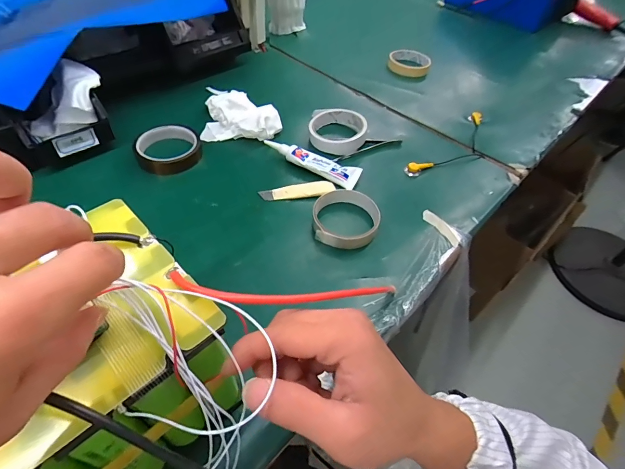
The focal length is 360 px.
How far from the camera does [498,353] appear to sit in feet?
5.46

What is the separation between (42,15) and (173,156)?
12.38 inches

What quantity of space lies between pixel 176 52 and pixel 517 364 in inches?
70.79

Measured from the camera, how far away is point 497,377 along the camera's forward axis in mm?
1733

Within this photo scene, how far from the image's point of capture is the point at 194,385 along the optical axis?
0.650 ft

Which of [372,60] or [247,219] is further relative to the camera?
[372,60]

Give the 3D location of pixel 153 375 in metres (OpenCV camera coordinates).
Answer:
(-0.085, 0.075, 0.192)

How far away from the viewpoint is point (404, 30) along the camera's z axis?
1.07 metres

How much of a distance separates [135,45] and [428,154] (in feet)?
1.80

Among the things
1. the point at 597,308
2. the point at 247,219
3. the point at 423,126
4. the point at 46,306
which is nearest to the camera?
the point at 46,306

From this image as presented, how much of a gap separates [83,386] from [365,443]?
14.6 cm

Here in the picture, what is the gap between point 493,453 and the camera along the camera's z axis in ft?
0.78

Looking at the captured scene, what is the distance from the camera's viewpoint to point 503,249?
95.3 cm

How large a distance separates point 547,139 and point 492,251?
444 millimetres

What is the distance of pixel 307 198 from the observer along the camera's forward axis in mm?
483

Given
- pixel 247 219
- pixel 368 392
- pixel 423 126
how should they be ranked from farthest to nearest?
pixel 423 126
pixel 247 219
pixel 368 392

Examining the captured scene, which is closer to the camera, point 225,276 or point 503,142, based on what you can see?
point 225,276

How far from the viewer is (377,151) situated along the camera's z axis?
1.792 feet

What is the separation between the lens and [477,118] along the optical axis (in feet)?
1.96

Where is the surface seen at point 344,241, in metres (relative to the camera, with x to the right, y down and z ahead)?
(0.037, 0.008, 0.425)

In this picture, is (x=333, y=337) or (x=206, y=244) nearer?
(x=333, y=337)

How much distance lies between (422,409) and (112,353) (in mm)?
178

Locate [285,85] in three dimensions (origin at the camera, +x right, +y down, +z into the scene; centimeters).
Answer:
(-5.0, -27.9, 67.2)
